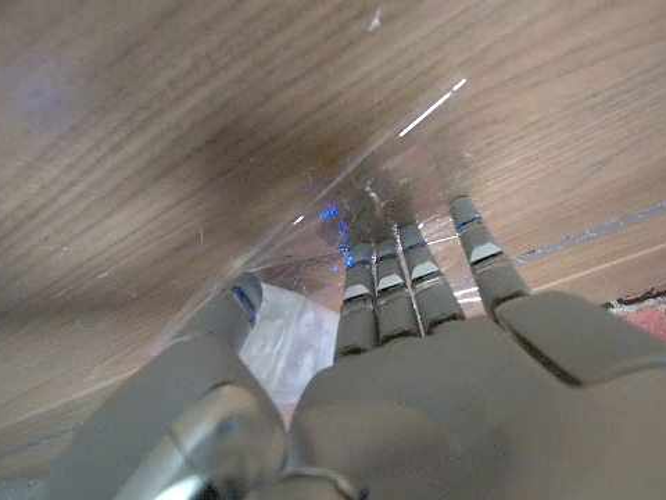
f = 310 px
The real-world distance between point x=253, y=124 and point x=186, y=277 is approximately 8 centimetres.
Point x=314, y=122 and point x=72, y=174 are 8 centimetres apart.
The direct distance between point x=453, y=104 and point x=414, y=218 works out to 5 centimetres.
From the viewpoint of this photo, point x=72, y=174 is 10 centimetres away.
